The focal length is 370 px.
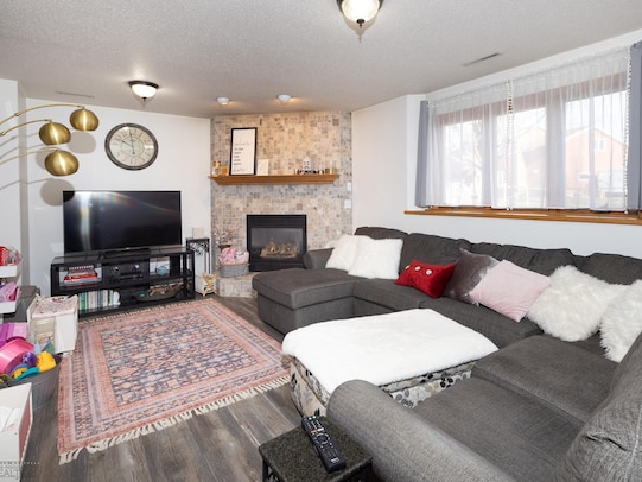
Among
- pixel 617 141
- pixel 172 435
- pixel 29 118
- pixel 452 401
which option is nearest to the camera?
pixel 452 401

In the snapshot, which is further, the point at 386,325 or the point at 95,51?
the point at 95,51

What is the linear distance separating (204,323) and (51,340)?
3.99 ft

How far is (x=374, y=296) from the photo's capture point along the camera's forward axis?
10.6ft

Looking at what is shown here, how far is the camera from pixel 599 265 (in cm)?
226

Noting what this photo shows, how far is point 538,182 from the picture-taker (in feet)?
10.2

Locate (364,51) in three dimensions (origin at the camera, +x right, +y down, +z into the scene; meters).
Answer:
(0.36, -1.52, 2.93)

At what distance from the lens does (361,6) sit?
2001 millimetres

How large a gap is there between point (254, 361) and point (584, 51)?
3.55 metres

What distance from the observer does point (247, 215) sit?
5307 millimetres

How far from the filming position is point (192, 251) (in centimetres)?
481

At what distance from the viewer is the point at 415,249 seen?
3.66 m

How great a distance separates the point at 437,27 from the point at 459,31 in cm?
19

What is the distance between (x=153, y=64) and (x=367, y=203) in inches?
111

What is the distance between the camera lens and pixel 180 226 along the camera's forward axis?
16.3 ft

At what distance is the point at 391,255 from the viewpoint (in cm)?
376

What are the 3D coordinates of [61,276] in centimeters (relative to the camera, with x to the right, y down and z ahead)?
(-307, 41, 452)

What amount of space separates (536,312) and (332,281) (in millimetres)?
1736

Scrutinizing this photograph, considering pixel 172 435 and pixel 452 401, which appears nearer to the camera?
pixel 452 401

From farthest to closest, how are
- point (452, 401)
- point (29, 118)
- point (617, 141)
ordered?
point (29, 118), point (617, 141), point (452, 401)

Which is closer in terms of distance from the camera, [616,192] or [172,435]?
[172,435]

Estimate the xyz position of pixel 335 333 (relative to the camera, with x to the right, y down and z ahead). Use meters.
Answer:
(0.08, 0.52, 2.08)

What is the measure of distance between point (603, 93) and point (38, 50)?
432 cm
